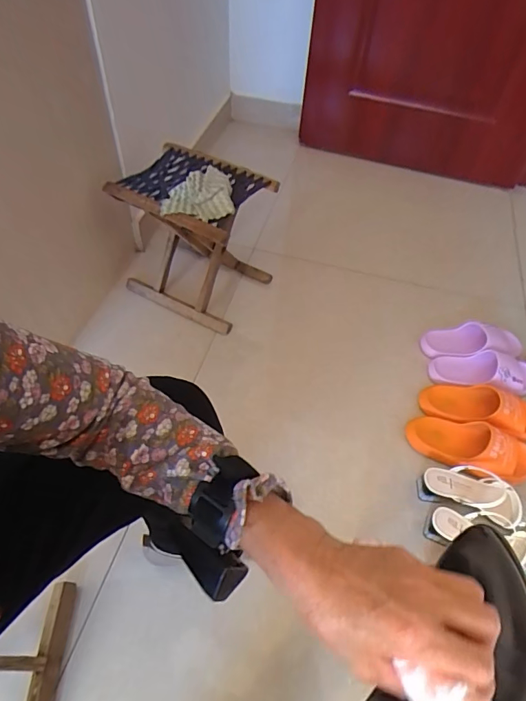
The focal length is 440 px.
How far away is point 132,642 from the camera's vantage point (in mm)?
739

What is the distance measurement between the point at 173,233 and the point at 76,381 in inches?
33.34

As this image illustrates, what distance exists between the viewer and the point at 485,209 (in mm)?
1498

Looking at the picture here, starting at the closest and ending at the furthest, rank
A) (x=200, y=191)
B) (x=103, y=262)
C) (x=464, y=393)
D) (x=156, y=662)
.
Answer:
(x=156, y=662)
(x=200, y=191)
(x=464, y=393)
(x=103, y=262)

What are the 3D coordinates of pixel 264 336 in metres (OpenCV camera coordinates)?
(0.005, -0.038, 1.180)

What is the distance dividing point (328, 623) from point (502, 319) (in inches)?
46.53

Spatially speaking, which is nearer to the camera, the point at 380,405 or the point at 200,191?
the point at 200,191

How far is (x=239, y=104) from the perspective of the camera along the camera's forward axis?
5.590 feet

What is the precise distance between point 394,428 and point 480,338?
13.34 inches

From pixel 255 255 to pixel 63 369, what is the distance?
110.4cm

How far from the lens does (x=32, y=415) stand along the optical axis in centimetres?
29.9

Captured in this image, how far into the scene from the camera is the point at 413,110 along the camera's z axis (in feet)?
4.879

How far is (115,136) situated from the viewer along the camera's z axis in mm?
1006

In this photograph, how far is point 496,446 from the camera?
89.4cm

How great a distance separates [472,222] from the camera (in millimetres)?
1477

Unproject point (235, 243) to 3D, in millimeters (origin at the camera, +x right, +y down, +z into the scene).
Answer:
(-82, -313, 1298)

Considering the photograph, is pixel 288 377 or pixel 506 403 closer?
pixel 506 403

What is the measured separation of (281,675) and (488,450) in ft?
1.832

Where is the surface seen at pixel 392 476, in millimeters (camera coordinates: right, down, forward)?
(275, 267, 942)

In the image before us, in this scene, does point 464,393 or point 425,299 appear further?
point 425,299

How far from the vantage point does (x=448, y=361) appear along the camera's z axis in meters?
1.088

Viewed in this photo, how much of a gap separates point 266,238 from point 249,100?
2.304ft

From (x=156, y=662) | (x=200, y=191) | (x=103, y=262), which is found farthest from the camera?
(x=103, y=262)
